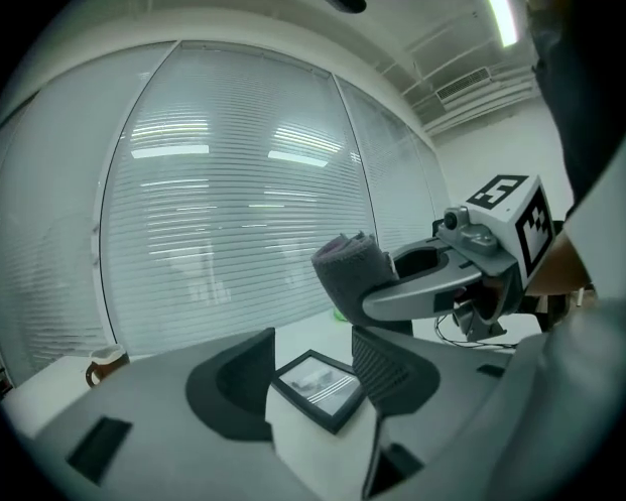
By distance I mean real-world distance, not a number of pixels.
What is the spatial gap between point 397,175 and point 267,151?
0.90m

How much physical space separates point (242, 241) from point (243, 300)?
0.610 ft

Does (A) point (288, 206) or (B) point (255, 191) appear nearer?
(B) point (255, 191)

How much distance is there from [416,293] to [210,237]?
0.48 meters

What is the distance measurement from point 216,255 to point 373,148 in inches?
40.27

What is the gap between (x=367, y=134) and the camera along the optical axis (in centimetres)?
80.5

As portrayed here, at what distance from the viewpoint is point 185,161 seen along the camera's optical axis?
13.53 inches

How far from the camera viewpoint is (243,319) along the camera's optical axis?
0.43 metres

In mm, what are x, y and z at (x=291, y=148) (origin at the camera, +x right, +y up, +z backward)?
(-84, 409, -535)

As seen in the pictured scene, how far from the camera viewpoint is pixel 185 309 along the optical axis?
13.57 inches

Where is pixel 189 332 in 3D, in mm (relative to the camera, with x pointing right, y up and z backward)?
(-366, -242, -337)

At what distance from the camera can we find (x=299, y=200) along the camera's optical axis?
543 mm

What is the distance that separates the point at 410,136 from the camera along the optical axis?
4.091 feet

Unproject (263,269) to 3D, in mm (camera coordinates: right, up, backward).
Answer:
(-160, -62, -472)

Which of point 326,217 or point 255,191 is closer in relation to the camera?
point 255,191

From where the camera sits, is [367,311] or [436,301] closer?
[436,301]

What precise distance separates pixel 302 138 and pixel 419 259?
0.66 m

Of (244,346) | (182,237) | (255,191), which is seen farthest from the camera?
(255,191)

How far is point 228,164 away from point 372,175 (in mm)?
716

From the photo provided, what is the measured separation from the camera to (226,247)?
1.357ft

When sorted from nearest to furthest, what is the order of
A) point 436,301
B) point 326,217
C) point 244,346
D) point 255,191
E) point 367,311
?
point 244,346 → point 436,301 → point 367,311 → point 255,191 → point 326,217

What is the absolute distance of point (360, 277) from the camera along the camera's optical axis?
0.370 feet

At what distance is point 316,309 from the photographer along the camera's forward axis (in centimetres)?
55.6
